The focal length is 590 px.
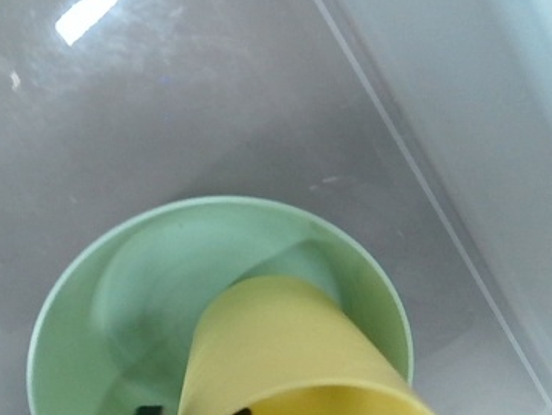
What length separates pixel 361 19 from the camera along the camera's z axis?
0.204 m

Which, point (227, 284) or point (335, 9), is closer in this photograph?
point (335, 9)

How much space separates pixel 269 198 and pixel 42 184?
0.264 feet

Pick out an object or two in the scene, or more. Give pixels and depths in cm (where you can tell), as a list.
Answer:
- bowl (121, 320): 22.2 cm
- cup (317, 395)
- clear bin (196, 74)

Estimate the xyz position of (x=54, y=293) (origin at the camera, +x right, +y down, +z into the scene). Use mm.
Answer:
(-70, 27, 181)

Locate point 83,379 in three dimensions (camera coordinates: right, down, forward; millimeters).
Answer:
(-69, 61, 205)

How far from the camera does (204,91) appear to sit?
0.202m

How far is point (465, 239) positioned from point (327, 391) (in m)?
0.078

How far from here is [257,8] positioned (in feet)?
0.649

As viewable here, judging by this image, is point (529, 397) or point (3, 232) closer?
point (3, 232)

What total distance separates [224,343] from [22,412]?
0.327 feet

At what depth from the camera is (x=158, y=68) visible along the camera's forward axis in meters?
0.198

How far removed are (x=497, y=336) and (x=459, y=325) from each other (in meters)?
0.018

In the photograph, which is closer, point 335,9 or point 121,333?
point 335,9

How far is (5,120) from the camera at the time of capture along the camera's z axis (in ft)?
0.635

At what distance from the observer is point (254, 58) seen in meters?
0.202

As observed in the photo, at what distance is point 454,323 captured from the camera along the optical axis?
0.789 ft

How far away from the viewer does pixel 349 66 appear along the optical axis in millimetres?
208
